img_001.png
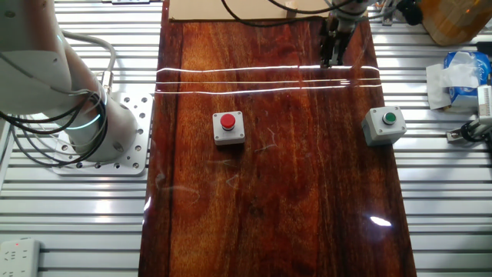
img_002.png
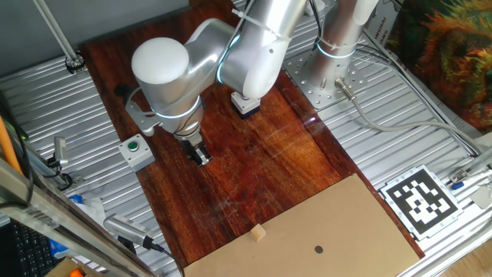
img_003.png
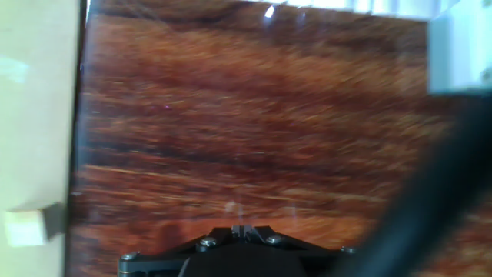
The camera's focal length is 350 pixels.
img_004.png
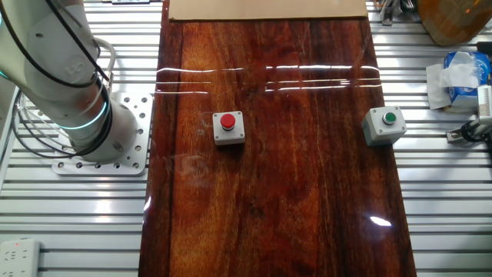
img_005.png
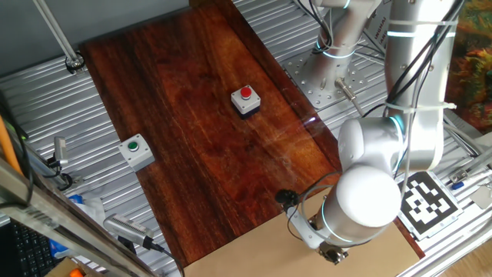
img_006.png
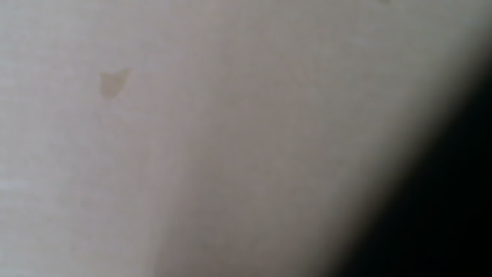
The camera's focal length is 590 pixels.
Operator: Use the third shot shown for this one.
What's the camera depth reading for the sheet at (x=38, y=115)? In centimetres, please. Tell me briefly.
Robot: About 32.9 centimetres.
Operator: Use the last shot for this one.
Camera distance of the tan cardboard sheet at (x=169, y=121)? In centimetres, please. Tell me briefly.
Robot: Approximately 27.5 centimetres.
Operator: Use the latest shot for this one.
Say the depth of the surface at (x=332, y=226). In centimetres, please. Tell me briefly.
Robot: Estimated at 28.2 centimetres.
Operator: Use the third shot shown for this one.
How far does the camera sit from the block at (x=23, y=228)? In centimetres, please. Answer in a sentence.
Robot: I'd say 30.0 centimetres.
